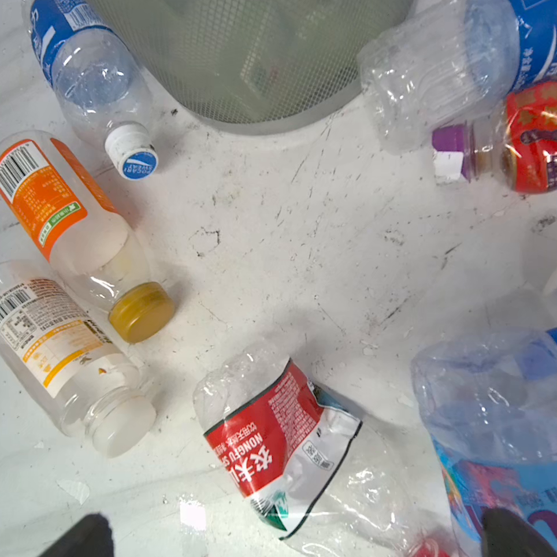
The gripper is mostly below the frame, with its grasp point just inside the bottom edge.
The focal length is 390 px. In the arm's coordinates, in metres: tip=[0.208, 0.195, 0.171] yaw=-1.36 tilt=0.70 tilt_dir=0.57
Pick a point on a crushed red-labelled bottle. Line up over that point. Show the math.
Crushed red-labelled bottle: at (318, 476)
Going straight down, the gripper lands at: (359, 441)
Error right in the image ≈ -0.017 m
Error up in the image ≈ -0.012 m
Image right, in the arm's axes = (cos(yaw), sin(yaw)) = (cos(-1.36), sin(-1.36)) = (0.209, -0.978)
Image up, in the arm's axes = (-sin(yaw), cos(yaw)) = (0.978, 0.209)
Move = error right × image right + error up × image up = -0.017 × (0.209, -0.978) + (-0.012) × (0.978, 0.209) = (-0.015, 0.014) m
Goal = tip + move = (0.208, 0.195) + (-0.015, 0.014) = (0.193, 0.209) m
Distance to move = √((-0.015)² + 0.014²) = 0.021 m
Lined up already (within 0.02 m)? 0.021 ≥ 0.02, so no
